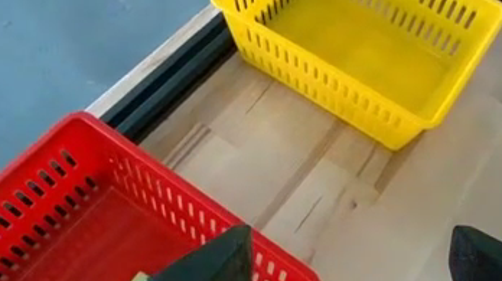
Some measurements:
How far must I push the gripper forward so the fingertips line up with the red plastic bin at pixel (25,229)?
11.6 centimeters or so.
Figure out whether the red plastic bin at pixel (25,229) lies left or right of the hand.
The red plastic bin at pixel (25,229)? left.
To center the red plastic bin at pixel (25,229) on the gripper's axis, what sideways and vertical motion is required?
The gripper should go 16.1 centimeters left and 5.6 centimeters down.
